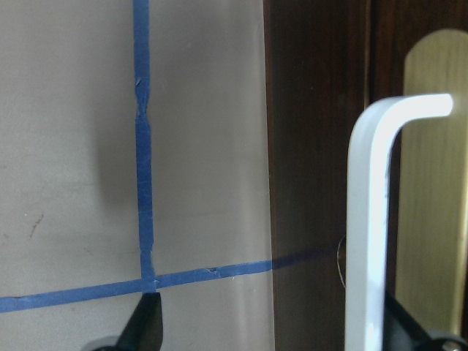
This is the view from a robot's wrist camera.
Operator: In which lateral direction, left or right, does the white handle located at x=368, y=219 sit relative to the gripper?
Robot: right
